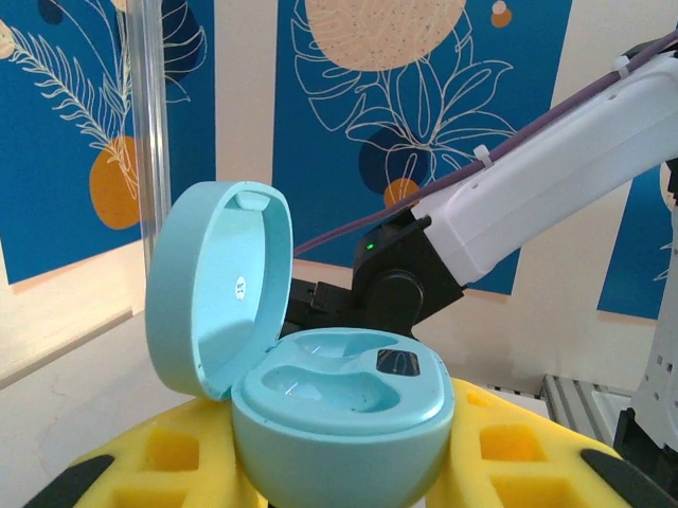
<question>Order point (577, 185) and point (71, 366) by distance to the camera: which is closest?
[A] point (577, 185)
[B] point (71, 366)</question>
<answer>[A]</answer>
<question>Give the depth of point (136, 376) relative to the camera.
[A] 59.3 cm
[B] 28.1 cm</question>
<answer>[A]</answer>
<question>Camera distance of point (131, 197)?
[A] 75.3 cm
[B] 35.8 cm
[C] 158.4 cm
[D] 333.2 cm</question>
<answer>[A]</answer>
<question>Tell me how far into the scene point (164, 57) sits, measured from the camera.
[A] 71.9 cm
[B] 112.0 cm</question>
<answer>[A]</answer>
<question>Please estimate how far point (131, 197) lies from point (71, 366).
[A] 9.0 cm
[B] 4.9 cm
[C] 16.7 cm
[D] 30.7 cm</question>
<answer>[D]</answer>
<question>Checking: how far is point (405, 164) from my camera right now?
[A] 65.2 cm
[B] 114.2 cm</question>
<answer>[A]</answer>
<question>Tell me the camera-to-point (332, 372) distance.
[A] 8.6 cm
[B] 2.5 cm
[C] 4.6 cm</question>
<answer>[A]</answer>
